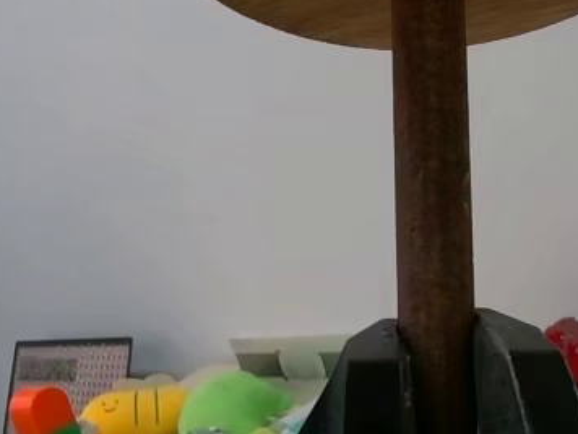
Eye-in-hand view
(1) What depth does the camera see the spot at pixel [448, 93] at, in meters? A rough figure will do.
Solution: The camera sees the spot at pixel [448, 93] at a depth of 0.10 m.
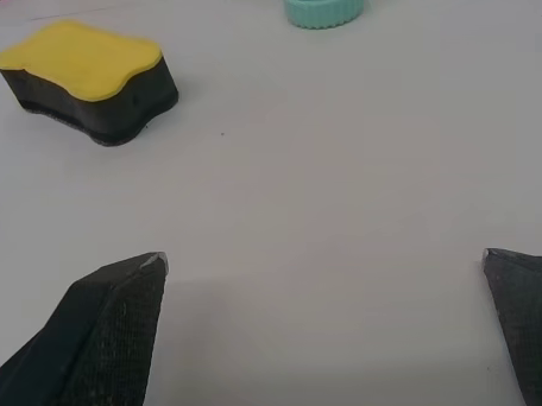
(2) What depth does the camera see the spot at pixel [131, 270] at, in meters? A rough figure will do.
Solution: The camera sees the spot at pixel [131, 270] at a depth of 0.09 m.
